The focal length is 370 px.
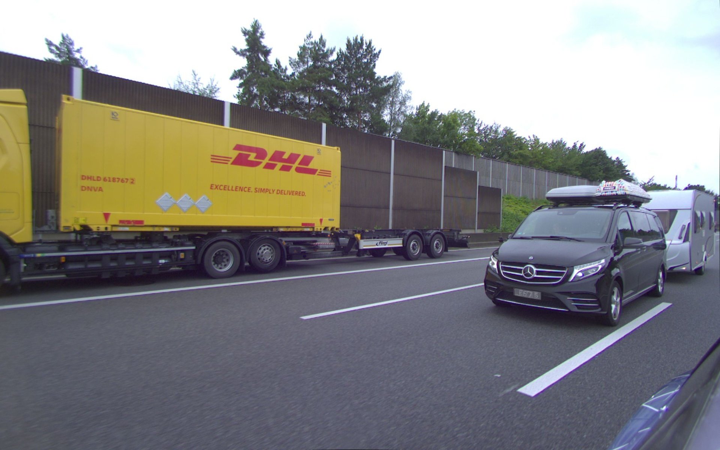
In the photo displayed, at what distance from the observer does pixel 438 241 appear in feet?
53.4

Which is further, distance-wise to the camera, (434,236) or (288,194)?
(434,236)

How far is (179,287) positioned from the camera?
8754 mm

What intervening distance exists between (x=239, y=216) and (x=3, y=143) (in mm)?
4931

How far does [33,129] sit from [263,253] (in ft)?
18.6

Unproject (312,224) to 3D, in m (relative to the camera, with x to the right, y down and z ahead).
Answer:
(-1.37, 0.12, 11.89)

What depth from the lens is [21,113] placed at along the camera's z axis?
7.40 metres

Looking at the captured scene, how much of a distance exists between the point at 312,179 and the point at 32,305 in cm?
736

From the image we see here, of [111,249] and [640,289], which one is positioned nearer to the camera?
[640,289]

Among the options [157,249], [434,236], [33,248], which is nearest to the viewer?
[33,248]

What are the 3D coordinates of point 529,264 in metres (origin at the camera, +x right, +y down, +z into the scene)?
(2.78, 0.67, 5.92)

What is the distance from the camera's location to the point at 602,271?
541cm

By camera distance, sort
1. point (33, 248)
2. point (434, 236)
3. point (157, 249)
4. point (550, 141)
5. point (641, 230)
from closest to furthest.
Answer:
1. point (641, 230)
2. point (33, 248)
3. point (157, 249)
4. point (434, 236)
5. point (550, 141)

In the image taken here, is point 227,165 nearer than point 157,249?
No

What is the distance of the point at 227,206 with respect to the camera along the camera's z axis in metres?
10.0

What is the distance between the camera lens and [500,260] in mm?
6613

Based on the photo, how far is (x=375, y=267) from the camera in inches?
487

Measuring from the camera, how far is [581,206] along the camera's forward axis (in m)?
7.35

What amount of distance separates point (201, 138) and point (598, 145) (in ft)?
291

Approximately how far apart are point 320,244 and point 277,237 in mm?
2042

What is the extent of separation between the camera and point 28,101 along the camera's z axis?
7.55 meters

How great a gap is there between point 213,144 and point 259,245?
3.00 meters

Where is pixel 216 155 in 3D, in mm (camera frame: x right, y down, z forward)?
(-3670, -1667, 9817)
